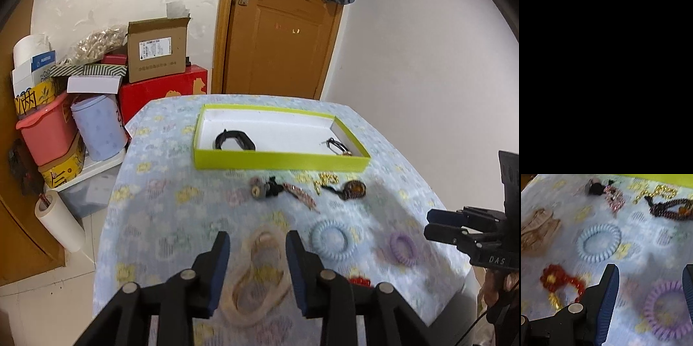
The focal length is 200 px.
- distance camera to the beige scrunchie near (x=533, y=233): 24.1 cm
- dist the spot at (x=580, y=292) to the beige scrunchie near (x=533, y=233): 9.9 cm
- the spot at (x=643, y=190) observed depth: 25.6 cm
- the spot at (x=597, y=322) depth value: 8.0 cm
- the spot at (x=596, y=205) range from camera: 27.3 cm
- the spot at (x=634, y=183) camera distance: 26.9 cm
